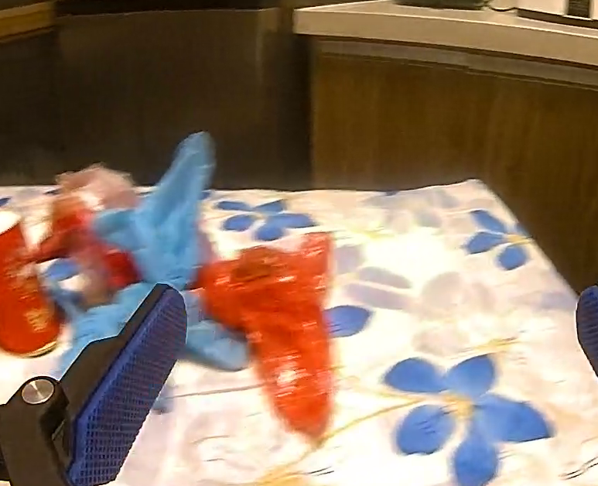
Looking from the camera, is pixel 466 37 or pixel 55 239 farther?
pixel 466 37

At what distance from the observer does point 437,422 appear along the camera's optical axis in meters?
0.248

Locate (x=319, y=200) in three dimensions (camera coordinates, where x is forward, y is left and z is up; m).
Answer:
(0.523, -0.023, 0.047)

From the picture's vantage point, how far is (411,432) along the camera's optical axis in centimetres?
24.2

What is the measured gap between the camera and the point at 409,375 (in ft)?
0.920

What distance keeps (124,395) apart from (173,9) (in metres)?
0.941

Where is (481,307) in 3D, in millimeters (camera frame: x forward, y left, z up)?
(346, -137, -53)

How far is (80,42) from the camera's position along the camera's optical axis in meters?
1.061

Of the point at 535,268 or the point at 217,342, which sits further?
the point at 535,268

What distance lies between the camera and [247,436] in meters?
0.245

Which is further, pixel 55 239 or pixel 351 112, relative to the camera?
pixel 351 112

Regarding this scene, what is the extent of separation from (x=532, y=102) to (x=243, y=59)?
1.758ft

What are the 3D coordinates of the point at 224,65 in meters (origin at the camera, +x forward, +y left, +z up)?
(0.864, 0.150, 0.332)

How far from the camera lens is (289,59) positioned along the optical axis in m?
0.898

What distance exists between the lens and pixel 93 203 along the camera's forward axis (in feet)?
0.922

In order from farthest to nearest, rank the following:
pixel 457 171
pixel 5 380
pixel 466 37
pixel 457 171
pixel 466 37
pixel 5 380

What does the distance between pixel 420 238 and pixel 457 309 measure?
0.111 metres

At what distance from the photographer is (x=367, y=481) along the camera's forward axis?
21.8 centimetres

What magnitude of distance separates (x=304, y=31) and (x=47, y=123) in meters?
0.895

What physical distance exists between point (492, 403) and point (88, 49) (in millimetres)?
1167

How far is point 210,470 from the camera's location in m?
0.227

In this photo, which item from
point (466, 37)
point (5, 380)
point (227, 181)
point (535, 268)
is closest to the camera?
point (5, 380)

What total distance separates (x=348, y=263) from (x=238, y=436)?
7.67 inches
